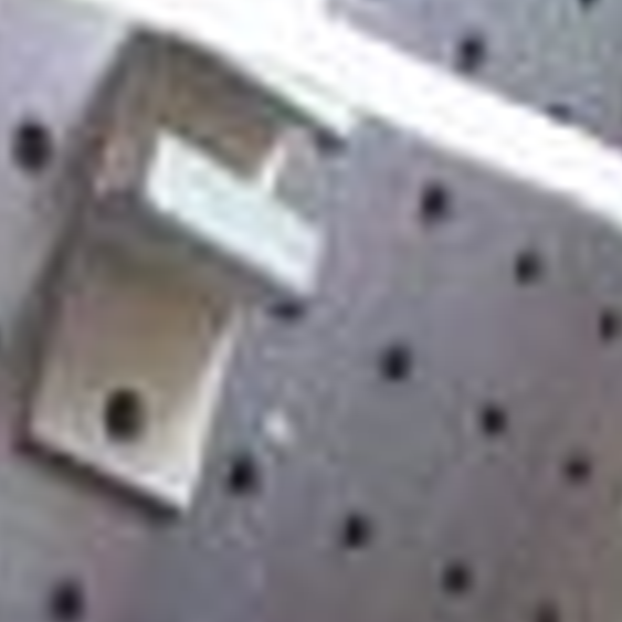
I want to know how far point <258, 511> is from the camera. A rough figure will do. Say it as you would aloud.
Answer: One hundred eighty-nine millimetres
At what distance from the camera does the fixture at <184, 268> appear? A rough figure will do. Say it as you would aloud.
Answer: One hundred seventy-three millimetres
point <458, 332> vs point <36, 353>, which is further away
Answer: Point <458, 332>
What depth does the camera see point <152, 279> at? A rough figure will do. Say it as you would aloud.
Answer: One hundred seventy-six millimetres
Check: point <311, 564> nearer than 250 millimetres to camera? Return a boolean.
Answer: True
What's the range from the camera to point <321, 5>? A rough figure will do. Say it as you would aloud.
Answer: One hundred ninety-five millimetres
